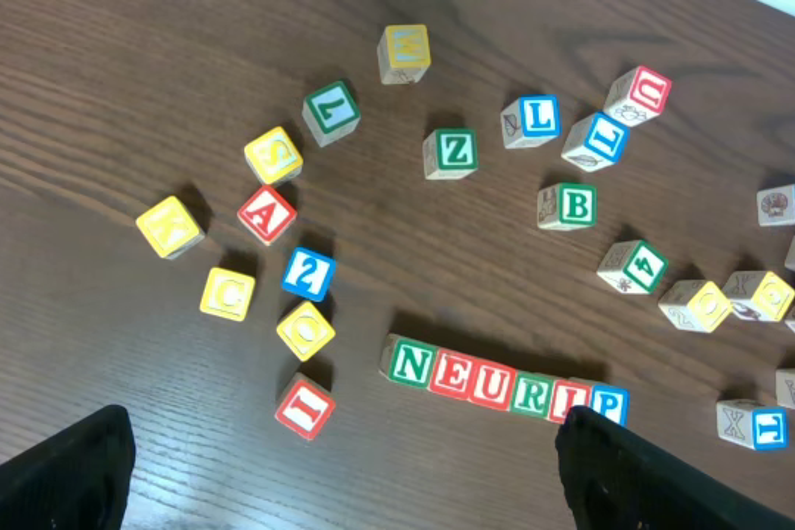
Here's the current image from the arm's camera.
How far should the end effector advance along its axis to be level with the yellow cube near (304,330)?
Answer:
0.197 m in the pointing direction.
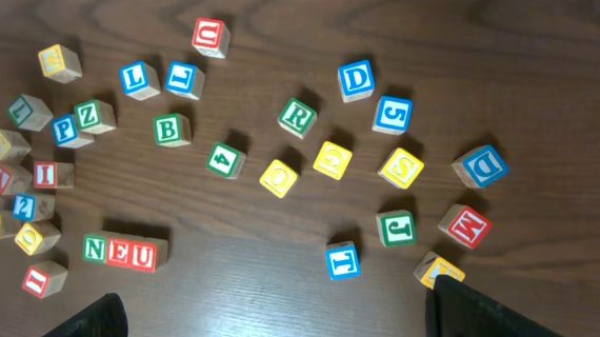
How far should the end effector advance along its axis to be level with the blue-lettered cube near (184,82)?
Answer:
0.307 m in the pointing direction.
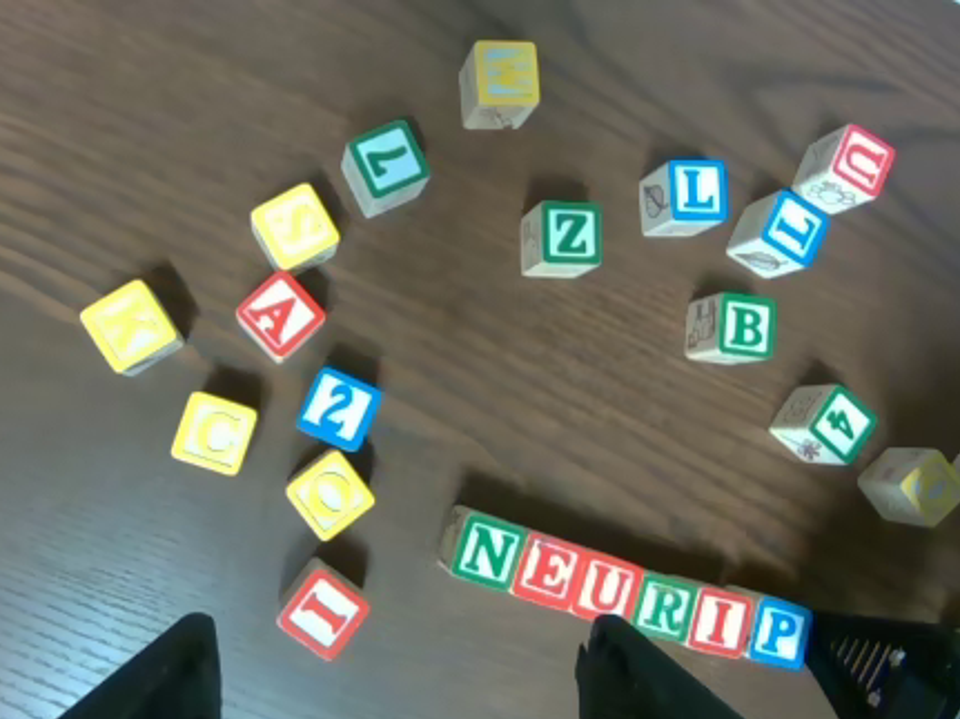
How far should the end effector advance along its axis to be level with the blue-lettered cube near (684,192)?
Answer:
0.289 m in the pointing direction.
